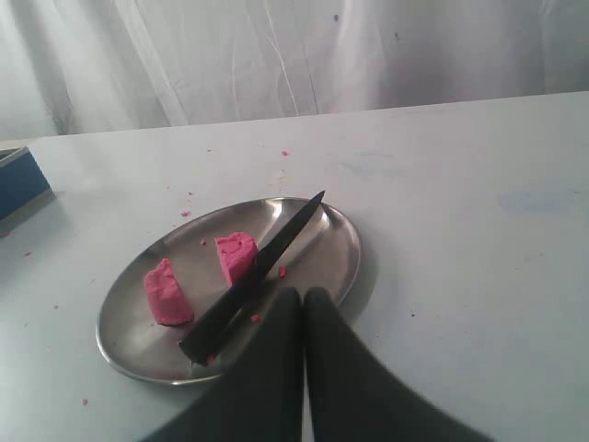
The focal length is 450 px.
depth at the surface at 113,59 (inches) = 43
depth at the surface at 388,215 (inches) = 20
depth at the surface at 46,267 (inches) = 24
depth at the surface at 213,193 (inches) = 27
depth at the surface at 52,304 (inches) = 21
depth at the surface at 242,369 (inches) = 3
